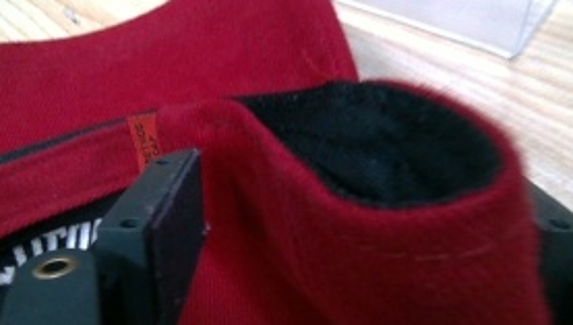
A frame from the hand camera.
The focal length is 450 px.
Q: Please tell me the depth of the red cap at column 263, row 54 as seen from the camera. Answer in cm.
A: 15.4 centimeters.
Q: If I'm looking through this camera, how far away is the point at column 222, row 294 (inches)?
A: 4.1 inches.
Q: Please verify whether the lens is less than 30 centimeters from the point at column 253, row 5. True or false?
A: True.
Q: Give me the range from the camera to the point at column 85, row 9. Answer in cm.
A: 22.0 centimeters.
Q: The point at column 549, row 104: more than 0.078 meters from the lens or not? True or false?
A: True.
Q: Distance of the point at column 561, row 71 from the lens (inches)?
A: 5.7 inches.
